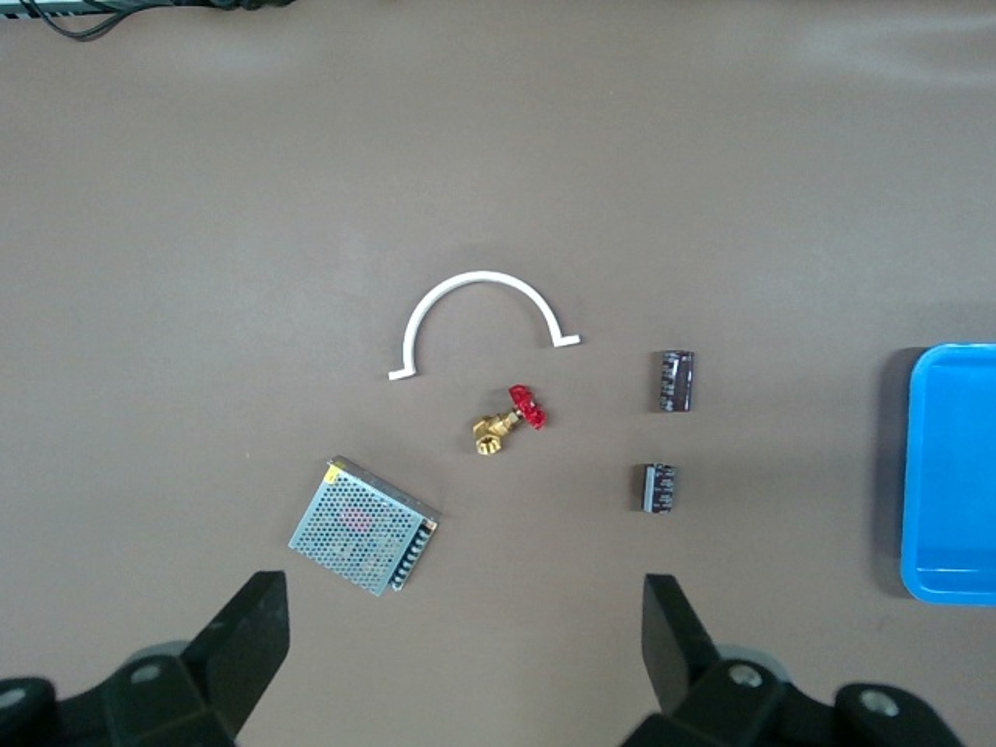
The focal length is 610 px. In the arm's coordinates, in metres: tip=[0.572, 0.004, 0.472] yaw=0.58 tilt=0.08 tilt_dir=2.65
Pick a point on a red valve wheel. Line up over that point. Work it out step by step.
Red valve wheel: pixel (526, 405)
Going straight down, the gripper lands at: (510, 431)
Gap right in the picture ≈ 0.017 m
Gap up in the picture ≈ 0.027 m
Picture right, in the arm's axes = (cos(yaw), sin(yaw)) = (cos(0.58), sin(0.58)) = (0.836, 0.548)
Picture up, in the arm's axes = (-sin(yaw), cos(yaw)) = (-0.548, 0.836)
Move = gap right · picture right + gap up · picture up = 0.017 · (0.836, 0.548) + 0.027 · (-0.548, 0.836) = (-0.001, 0.032) m
Target = tip + move = (0.572, 0.004) + (-0.001, 0.032) = (0.571, 0.036) m
Distance to move = √((-0.001)² + 0.032²) = 0.032 m
Lined up already (within 0.02 m)? 0.032 ≥ 0.02, so no
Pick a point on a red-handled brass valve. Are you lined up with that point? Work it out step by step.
Red-handled brass valve: pixel (489, 428)
Going straight down, the gripper lands at: (510, 431)
Gap right in the picture ≈ -0.022 m
Gap up in the picture ≈ 0.003 m
Picture right, in the arm's axes = (cos(yaw), sin(yaw)) = (cos(0.58), sin(0.58)) = (0.836, 0.548)
Picture up, in the arm's axes = (-sin(yaw), cos(yaw)) = (-0.548, 0.836)
Move = gap right · picture right + gap up · picture up = -0.022 · (0.836, 0.548) + 0.003 · (-0.548, 0.836) = (-0.020, -0.010) m
Target = tip + move = (0.572, 0.004) + (-0.020, -0.010) = (0.552, -0.006) m
Distance to move = √((-0.020)² + (-0.010)²) = 0.022 m
Lined up (within 0.02 m)? 0.022 ≥ 0.02, so no
